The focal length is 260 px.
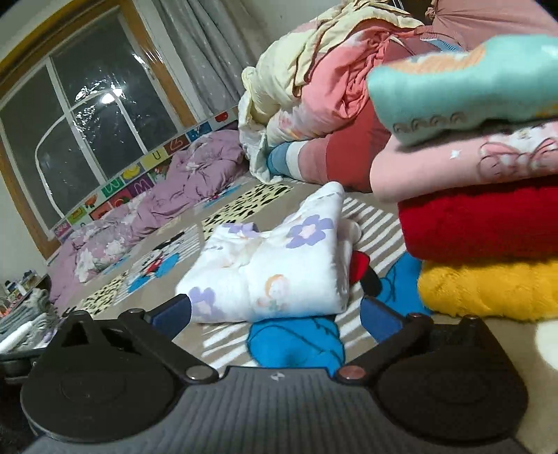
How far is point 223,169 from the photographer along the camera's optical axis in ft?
4.09

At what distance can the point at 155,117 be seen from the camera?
149.3cm

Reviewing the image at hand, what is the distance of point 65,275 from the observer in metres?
1.21

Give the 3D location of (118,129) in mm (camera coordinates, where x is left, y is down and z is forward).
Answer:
(1050, -713, 1395)

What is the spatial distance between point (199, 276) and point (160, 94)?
67.68 inches

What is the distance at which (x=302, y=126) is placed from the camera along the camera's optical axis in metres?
0.53

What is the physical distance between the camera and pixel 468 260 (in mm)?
132

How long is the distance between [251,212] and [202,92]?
129.2 centimetres

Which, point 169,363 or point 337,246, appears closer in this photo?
point 169,363

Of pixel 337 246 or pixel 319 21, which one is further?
pixel 319 21

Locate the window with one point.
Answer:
[80,118]

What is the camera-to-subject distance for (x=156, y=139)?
152.3 centimetres

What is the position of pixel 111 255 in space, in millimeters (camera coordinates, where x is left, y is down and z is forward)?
(888, 106, 1199)

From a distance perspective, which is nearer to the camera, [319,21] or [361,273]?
[361,273]

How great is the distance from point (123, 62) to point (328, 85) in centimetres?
175.8

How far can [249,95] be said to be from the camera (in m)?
0.73

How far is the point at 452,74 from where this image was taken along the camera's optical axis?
0.09 meters

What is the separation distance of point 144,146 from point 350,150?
5.013ft
